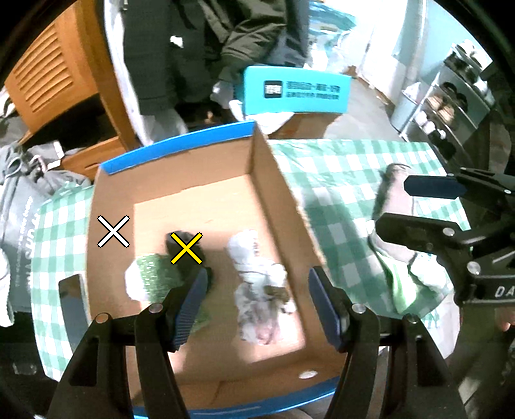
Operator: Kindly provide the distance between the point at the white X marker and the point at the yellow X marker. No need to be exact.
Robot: 11 centimetres
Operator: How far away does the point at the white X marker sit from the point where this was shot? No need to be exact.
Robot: 21 centimetres
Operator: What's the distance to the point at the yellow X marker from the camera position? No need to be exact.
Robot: 23 centimetres
